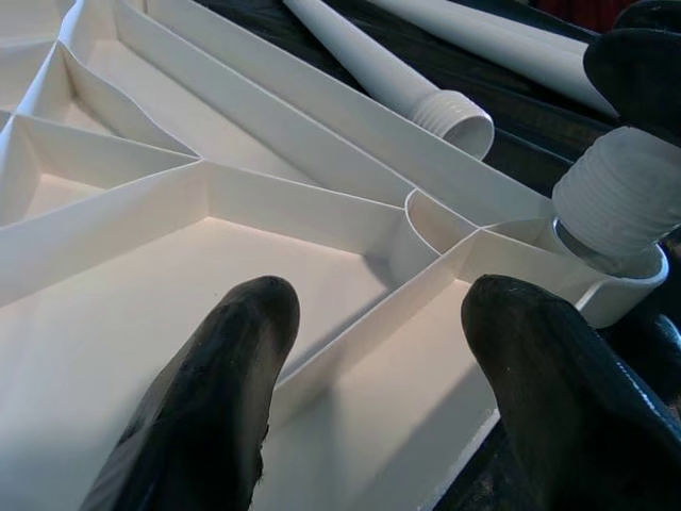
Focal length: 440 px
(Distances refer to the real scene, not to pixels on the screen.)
How far from pixel x=250, y=122 is pixel x=12, y=419?
About 18.9cm apart.
What's the straight distance from pixel x=113, y=245 over to pixel x=563, y=207?
About 18.9cm, straight-line.
Report the point-to-point distance between pixel x=38, y=103 and pixel x=37, y=196.
roughly 5.8cm
I need to know: is pixel x=38, y=103 nearer the camera than pixel x=113, y=245 is?
no
